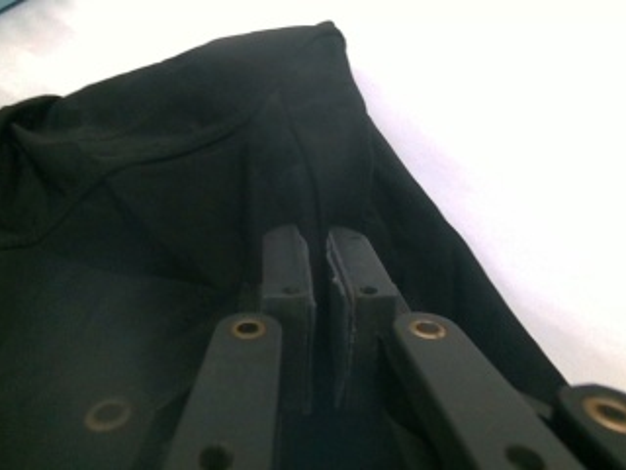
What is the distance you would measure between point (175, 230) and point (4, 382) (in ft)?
0.214

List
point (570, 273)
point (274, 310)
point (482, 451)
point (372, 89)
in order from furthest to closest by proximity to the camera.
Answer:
1. point (372, 89)
2. point (570, 273)
3. point (274, 310)
4. point (482, 451)

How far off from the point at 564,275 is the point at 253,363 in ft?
0.404

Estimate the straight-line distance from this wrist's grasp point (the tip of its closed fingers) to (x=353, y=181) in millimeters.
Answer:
31

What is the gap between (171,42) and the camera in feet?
0.736

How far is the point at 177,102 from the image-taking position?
0.530ft

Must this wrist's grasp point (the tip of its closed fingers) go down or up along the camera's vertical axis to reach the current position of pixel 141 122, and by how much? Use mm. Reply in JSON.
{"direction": "up", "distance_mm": 52}

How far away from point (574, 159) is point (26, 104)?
22.6cm

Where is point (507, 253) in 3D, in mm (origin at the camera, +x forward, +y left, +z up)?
(150, -65, -6)

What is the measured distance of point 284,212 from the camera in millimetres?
123

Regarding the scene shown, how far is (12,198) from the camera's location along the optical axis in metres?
0.162

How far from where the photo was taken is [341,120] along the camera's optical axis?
144mm

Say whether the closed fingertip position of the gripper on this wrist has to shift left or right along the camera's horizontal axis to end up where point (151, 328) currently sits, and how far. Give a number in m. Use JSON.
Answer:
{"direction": "left", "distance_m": 0.046}

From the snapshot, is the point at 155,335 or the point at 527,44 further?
the point at 527,44

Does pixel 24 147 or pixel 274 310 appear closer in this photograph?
pixel 274 310

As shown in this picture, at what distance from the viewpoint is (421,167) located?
171 mm

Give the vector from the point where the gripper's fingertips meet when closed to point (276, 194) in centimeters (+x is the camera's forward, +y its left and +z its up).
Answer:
(1.5, 0.9, 1.8)

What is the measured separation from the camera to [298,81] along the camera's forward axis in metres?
0.155

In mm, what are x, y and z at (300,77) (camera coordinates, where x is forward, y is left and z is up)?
(156, 5, 58)

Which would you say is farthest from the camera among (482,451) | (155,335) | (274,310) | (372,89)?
(372,89)

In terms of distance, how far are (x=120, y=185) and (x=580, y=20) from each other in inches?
8.69

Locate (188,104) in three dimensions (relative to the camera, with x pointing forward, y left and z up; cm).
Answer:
(16.0, 4.8, 5.0)

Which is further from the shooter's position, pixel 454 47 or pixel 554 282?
pixel 454 47

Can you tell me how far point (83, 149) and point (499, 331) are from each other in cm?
15.4

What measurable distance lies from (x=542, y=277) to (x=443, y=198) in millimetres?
42

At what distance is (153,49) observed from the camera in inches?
8.74

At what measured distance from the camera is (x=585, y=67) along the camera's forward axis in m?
0.195
